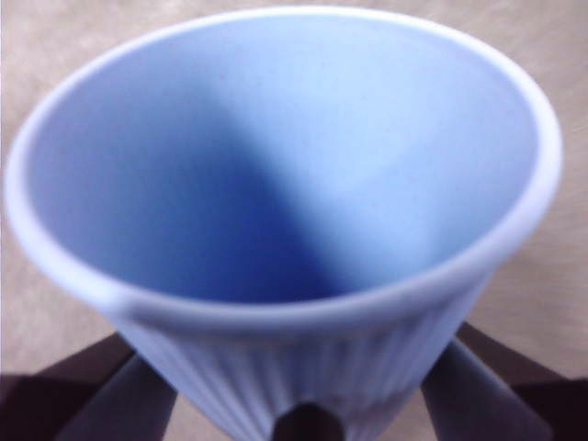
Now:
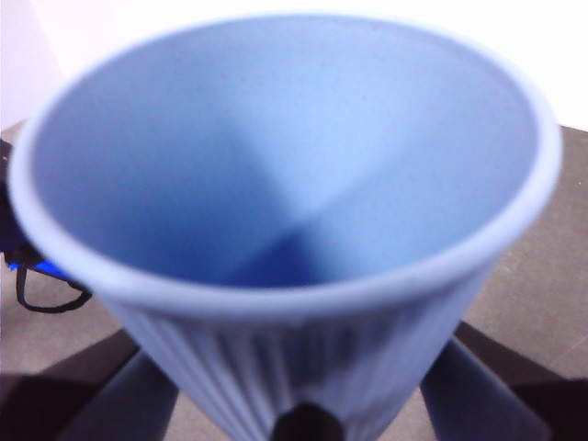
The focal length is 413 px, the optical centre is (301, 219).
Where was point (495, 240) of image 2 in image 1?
moved
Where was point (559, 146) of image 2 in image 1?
moved
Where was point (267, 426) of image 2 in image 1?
moved
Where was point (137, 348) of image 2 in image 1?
on the gripper
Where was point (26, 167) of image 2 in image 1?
moved
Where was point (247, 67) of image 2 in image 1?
moved
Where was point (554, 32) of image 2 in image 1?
out of view
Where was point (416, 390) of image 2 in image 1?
on the gripper
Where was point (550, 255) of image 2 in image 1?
out of view
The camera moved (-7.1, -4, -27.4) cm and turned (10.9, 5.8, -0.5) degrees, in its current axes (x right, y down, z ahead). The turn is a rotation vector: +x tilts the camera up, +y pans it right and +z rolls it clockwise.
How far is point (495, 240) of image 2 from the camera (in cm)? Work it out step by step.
In image 1: it moved, so can't triangulate
Estimated depth ≈ 5.2 cm
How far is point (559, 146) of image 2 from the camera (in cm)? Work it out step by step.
In image 1: it moved, so can't triangulate
Estimated depth ≈ 6.1 cm
